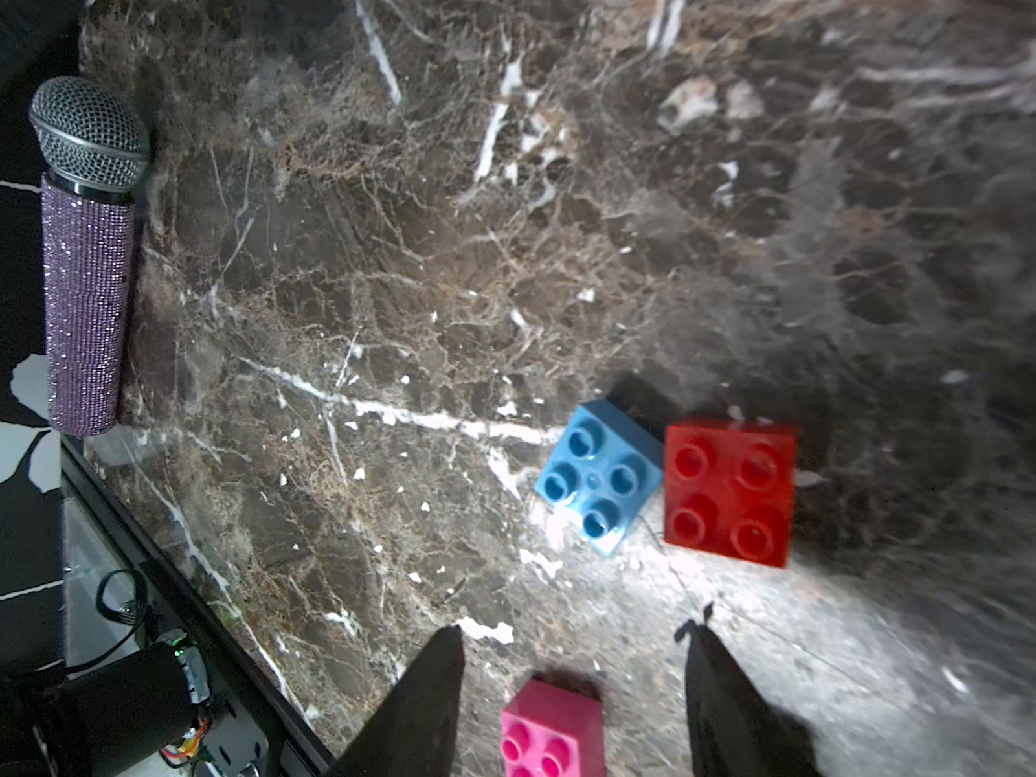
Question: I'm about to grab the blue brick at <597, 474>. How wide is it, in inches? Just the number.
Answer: 1.2

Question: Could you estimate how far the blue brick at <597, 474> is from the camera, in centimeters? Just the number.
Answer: 13.1

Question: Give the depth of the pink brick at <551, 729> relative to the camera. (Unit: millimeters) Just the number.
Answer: 149

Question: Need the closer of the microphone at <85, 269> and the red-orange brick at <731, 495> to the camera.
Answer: red-orange brick

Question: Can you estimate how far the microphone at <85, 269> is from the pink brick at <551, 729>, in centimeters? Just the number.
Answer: 39.1

